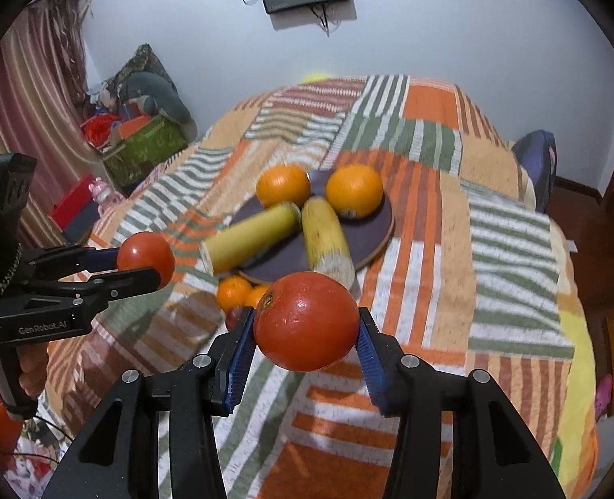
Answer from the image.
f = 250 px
The camera is separated from the surface at 458,129 by 36.0 cm.
The surface at 384,369 and the surface at 263,76 are 145.4 cm apart.
The additional distance from the camera to the surface at 263,76, beyond the surface at 220,430, is 96.2 cm.
